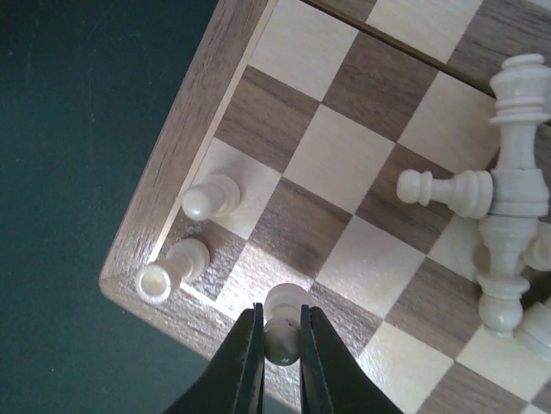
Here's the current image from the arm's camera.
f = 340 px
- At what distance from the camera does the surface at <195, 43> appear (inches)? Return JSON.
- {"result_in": 6.0}
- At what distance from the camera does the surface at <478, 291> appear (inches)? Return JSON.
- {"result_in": 4.8}
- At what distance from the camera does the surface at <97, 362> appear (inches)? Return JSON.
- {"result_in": 7.3}
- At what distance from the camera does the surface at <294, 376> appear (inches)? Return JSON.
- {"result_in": 5.5}
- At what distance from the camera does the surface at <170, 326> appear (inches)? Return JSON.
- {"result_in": 5.8}
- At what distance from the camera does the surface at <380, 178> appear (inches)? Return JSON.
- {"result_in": 4.8}
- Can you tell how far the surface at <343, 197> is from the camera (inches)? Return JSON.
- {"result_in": 4.9}
